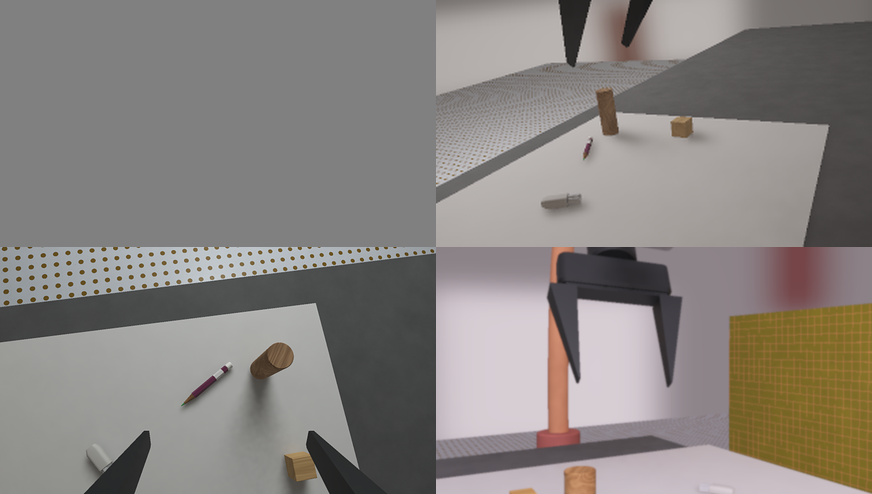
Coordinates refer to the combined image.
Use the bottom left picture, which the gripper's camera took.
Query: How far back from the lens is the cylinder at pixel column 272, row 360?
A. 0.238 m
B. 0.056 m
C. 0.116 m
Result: A.
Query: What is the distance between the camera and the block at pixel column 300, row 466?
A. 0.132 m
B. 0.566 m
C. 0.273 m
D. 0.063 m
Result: C.
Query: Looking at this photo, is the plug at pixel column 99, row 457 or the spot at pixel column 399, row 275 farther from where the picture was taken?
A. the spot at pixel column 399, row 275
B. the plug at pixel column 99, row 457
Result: A.
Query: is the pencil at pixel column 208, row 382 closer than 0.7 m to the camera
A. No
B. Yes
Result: B.
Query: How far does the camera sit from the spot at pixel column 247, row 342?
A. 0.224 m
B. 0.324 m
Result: B.
